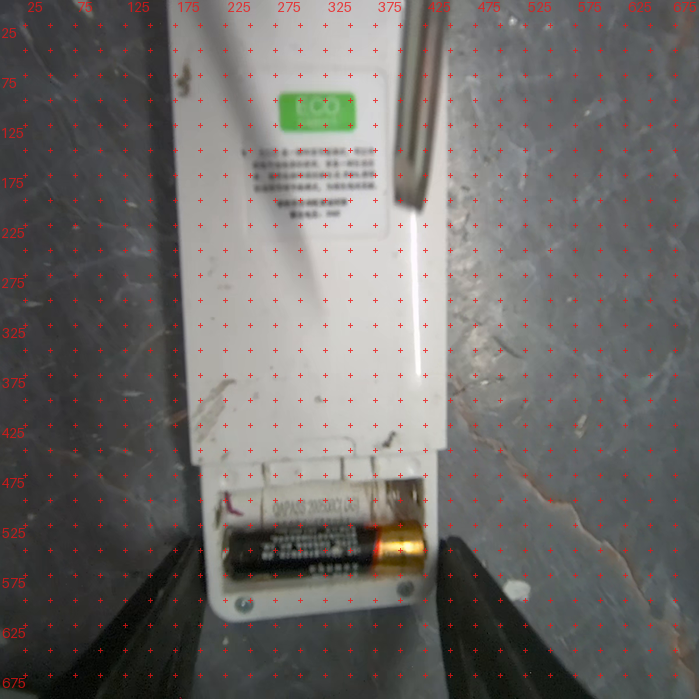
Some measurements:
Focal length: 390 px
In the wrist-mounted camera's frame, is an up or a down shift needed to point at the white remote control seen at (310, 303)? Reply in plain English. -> Go up to aim at the white remote control seen at (310, 303).
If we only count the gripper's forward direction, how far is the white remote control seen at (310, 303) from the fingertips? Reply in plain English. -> 12 mm in the pointing direction.
